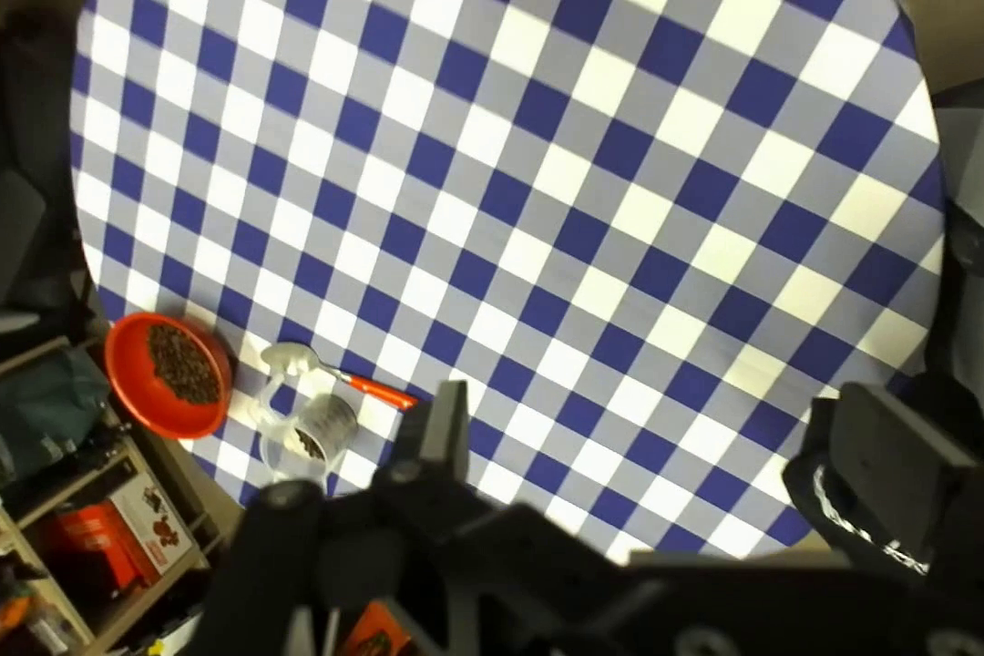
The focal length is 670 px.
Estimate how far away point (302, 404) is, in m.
0.832
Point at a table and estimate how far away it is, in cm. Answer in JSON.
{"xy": [595, 265], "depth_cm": 65.7}
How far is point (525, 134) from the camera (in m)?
0.629
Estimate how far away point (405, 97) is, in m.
0.650
